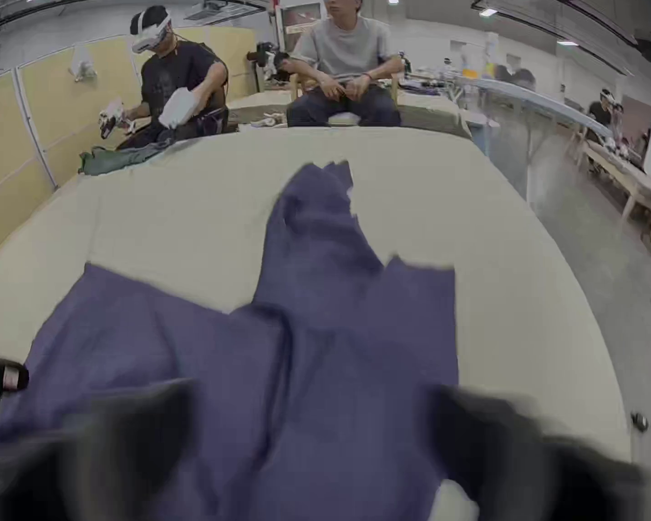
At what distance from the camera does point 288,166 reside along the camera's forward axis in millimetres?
574

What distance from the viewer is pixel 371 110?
3.517ft

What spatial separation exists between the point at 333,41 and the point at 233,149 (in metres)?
0.932

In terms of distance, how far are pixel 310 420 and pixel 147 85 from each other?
166.2 centimetres

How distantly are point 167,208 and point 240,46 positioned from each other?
3.215 metres

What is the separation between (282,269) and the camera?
0.989 ft

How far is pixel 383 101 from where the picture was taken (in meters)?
1.049

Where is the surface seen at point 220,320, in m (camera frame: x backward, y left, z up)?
(-0.260, 0.113, -0.065)

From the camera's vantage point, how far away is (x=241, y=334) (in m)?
0.245

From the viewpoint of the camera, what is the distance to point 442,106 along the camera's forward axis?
143.3cm

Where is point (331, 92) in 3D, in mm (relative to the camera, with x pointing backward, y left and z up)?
(-1089, -38, 811)

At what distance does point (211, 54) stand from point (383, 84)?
925 mm

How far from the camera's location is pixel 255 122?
1.638 metres

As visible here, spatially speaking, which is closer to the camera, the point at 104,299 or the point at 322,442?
the point at 322,442

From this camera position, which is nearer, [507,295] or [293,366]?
[293,366]

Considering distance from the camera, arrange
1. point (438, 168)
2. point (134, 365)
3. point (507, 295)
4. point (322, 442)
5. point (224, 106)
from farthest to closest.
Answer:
point (224, 106), point (438, 168), point (507, 295), point (134, 365), point (322, 442)

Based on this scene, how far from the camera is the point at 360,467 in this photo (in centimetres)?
15.1

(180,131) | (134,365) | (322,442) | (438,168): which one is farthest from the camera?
(180,131)

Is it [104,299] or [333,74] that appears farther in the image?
[333,74]

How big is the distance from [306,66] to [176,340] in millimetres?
1385

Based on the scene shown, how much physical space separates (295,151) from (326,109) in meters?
0.709

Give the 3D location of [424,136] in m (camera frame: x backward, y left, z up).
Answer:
(-0.737, -0.321, 0.398)

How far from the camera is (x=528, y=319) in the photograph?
0.246m
